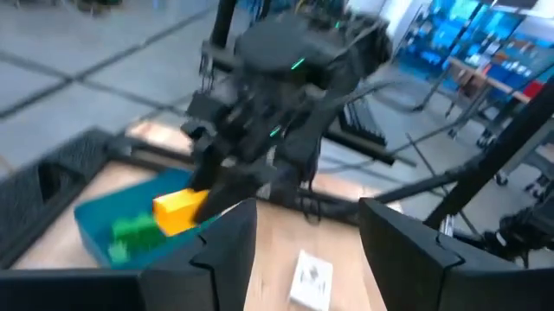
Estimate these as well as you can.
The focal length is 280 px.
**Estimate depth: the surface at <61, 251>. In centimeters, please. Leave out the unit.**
39.1

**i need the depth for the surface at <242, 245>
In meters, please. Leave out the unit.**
0.081

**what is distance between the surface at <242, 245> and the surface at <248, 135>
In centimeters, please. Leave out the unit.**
21.9

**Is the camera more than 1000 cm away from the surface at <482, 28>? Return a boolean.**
false

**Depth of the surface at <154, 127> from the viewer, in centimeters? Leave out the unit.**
68.3

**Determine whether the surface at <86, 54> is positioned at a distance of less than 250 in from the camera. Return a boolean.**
true

